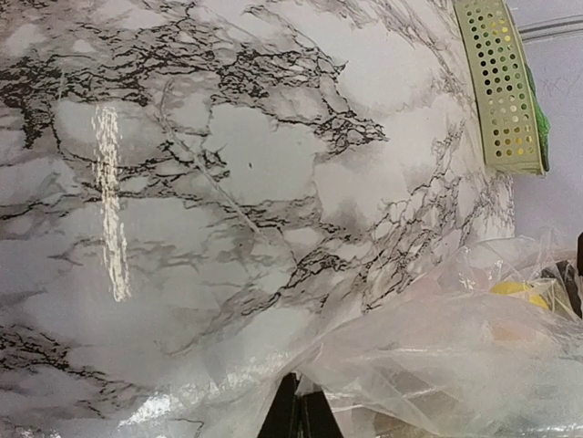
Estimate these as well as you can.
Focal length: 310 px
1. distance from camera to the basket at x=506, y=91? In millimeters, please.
327
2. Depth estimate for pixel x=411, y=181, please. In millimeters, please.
214
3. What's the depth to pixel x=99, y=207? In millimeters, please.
85
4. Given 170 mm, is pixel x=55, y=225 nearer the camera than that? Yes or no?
yes
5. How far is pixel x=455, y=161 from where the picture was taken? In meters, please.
0.282
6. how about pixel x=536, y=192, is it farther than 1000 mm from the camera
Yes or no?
no
